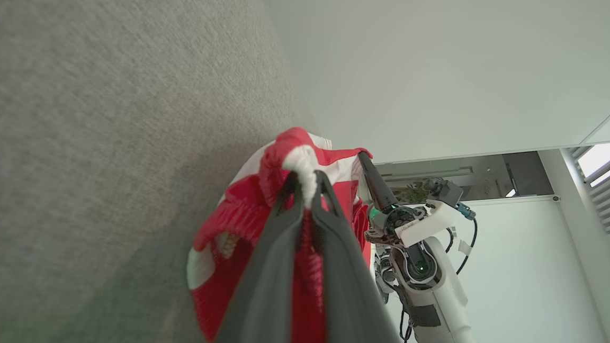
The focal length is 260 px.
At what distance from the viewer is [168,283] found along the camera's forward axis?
0.090 meters

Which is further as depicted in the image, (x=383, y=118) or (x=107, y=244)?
(x=383, y=118)

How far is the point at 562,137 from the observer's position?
86.5cm

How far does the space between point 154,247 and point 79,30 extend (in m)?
0.069

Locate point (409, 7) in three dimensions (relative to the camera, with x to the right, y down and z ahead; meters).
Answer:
(0.219, -0.345, 0.528)

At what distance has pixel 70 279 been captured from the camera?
6.2 cm

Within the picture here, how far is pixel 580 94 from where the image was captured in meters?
0.695

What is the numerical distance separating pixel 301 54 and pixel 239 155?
1.968ft

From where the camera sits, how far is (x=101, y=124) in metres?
0.071

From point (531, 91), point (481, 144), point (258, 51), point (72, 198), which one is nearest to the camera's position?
point (72, 198)

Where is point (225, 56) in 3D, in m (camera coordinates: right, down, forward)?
(-0.041, -0.059, 0.129)

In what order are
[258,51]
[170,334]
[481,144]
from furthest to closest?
1. [481,144]
2. [258,51]
3. [170,334]

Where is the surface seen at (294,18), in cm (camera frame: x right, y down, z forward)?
(-2.4, -34.9, 57.1)

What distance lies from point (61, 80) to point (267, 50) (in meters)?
0.138

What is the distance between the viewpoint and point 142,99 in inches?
3.29

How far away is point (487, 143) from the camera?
0.931 meters

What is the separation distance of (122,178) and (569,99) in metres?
1.053

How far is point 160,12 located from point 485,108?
91.8 centimetres

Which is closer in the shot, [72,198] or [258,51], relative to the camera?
[72,198]

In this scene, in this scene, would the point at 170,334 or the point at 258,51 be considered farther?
the point at 258,51

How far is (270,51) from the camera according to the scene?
0.185 meters

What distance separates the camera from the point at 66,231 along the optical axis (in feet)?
0.203

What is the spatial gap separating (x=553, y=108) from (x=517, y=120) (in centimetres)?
9.4
